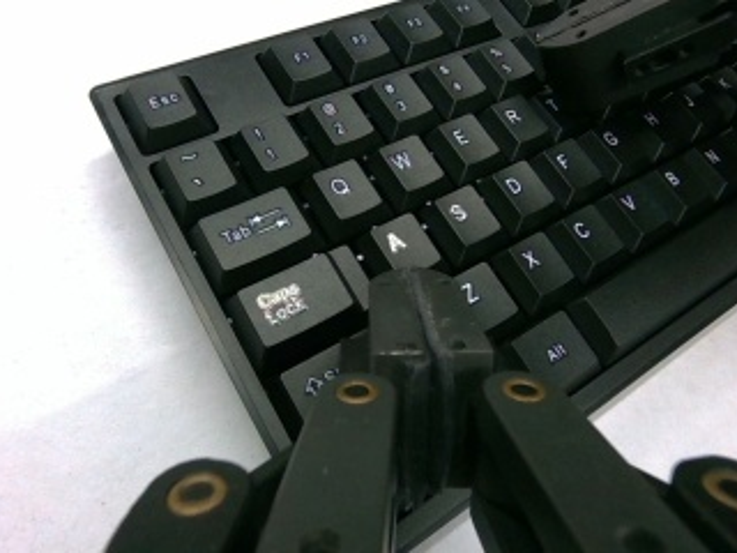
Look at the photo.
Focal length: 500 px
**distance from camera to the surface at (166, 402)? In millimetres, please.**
The camera is 112 mm from the surface at (166, 402).

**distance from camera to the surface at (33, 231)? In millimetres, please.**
Around 123 mm.

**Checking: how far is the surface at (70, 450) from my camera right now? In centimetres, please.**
Roughly 10.5 cm from the viewpoint.

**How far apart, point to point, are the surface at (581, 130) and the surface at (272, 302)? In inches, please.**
I'd say 4.1 in.

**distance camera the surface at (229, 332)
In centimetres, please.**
Around 10.4 cm.

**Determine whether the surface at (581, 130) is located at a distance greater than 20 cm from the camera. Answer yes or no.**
no

